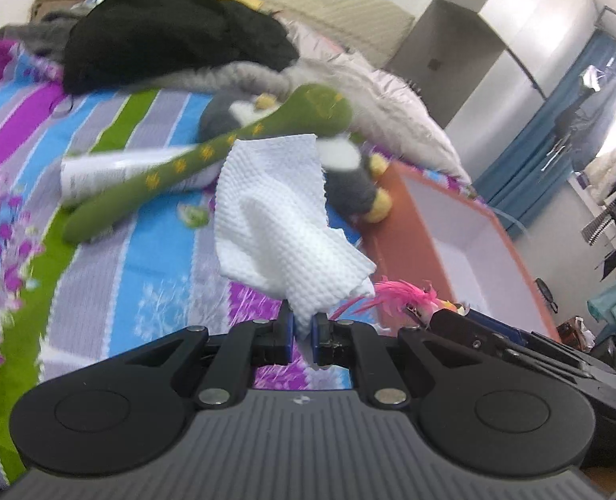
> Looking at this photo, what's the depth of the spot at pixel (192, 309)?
That's 11.0 inches.
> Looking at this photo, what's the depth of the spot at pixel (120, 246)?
That's 10.8 inches.
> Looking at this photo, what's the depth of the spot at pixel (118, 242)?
That's 10.9 inches.
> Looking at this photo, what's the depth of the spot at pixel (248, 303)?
That's 12.4 inches.
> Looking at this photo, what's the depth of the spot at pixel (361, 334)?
That's 3.9 inches.
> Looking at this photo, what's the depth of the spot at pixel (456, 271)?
That's 22.2 inches.
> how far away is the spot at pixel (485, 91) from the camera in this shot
About 60.8 inches.
